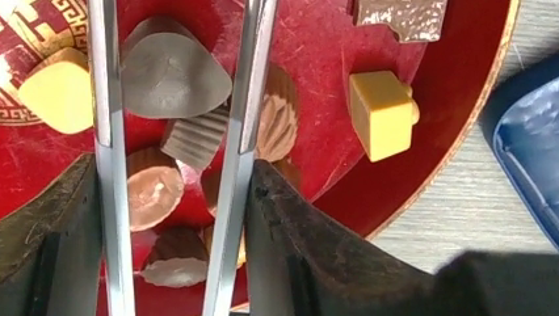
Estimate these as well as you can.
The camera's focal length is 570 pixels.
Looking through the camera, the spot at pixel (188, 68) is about 0.165 m away.
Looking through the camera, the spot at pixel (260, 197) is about 0.114 m away.
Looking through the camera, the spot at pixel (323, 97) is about 0.204 m away.
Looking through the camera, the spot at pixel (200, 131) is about 0.186 m away.
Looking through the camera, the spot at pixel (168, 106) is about 0.172 m away.
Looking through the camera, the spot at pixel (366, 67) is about 0.196 m away.
